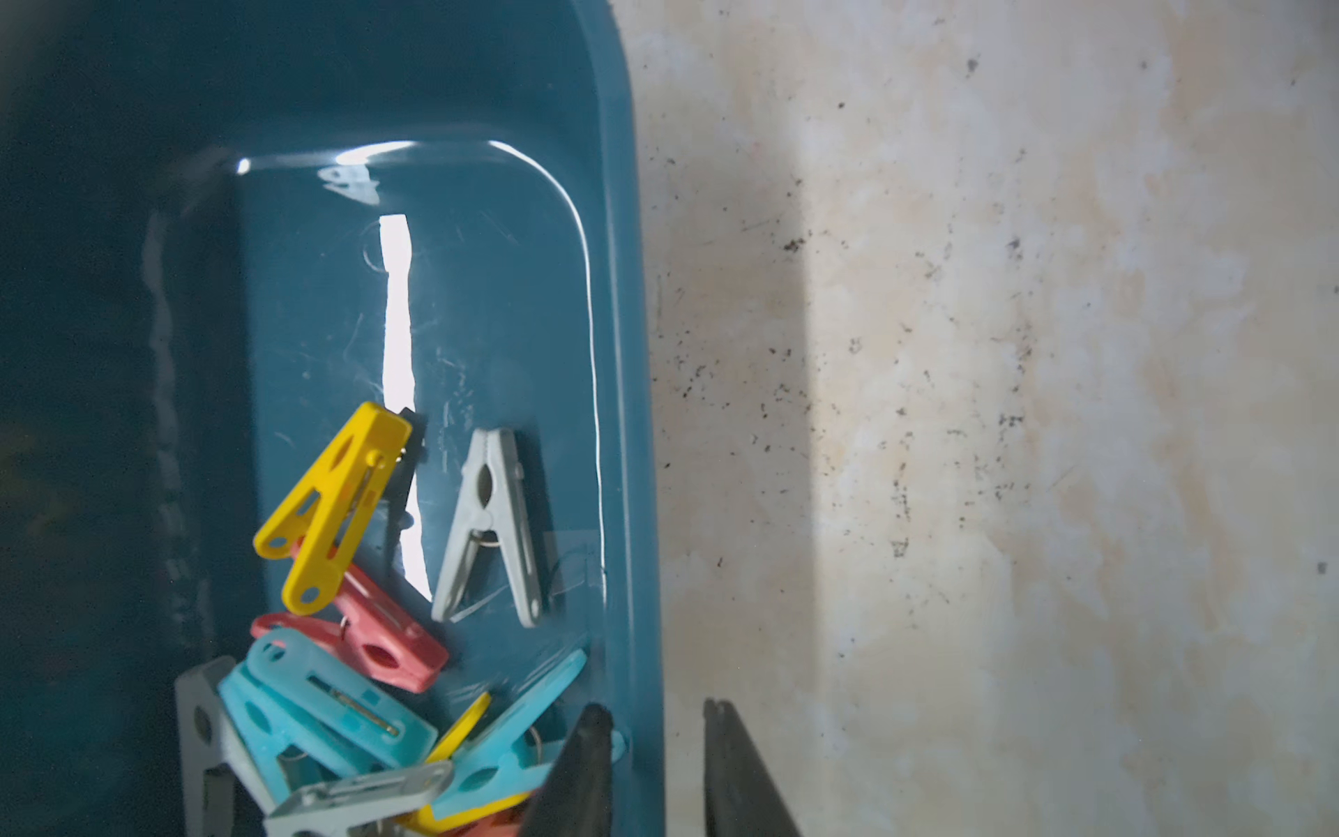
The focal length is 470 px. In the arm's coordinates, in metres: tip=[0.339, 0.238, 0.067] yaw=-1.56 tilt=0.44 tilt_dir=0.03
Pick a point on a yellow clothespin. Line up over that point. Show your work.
Yellow clothespin: pixel (337, 492)
Where the gripper would land: (663, 707)
Gap right in the image: about -0.092 m
Gap up in the image: about 0.035 m
Image right, in the arm's axes = (cos(yaw), sin(yaw)) = (cos(-1.56), sin(-1.56)) = (0.011, -1.000)
Image up, in the arm's axes = (-sin(yaw), cos(yaw)) = (1.000, 0.011)
Move = gap right * image right + gap up * image up = -0.092 * (0.011, -1.000) + 0.035 * (1.000, 0.011) = (0.034, 0.092) m
Goal = tip + move = (0.339, 0.238) + (0.034, 0.092) = (0.373, 0.330) m
Distance to move = sqrt(0.034^2 + 0.092^2) = 0.098 m
Lined up before the move (within 0.02 m)? 0.098 >= 0.02, so no
